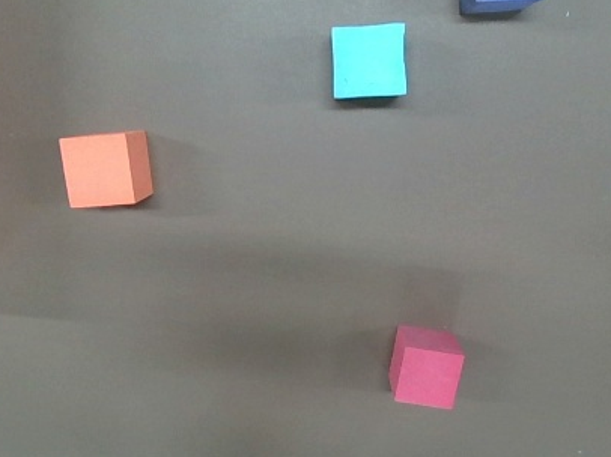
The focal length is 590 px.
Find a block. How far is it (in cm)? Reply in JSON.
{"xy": [107, 167], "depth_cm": 51.2}
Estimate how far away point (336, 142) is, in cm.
56.5
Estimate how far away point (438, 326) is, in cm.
61.4
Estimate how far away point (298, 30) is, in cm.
53.8
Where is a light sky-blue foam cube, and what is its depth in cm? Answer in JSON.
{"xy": [367, 51], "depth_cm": 48.8}
